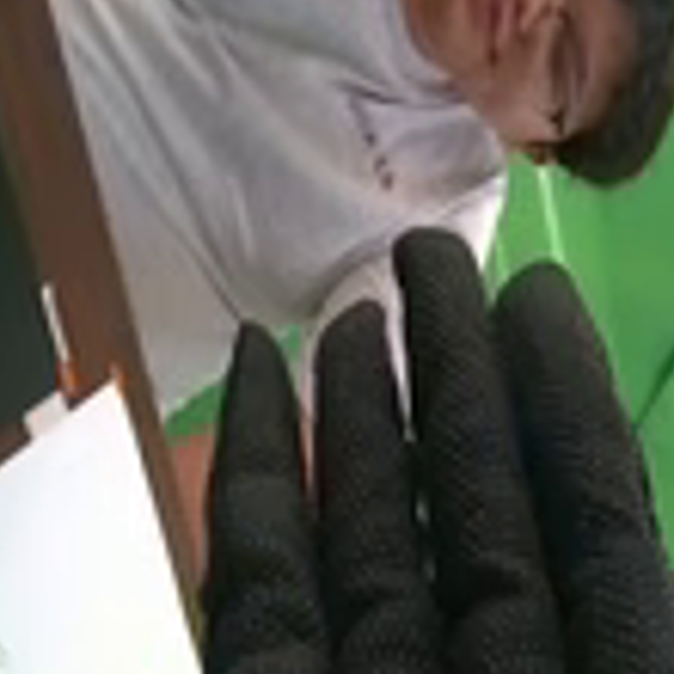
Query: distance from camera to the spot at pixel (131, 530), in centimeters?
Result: 42.3
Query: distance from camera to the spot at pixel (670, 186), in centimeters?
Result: 133.3
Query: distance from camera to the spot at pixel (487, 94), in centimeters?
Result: 65.9
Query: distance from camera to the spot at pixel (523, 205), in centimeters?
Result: 135.4
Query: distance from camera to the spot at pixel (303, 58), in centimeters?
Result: 71.6
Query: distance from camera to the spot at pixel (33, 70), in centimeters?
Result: 44.9
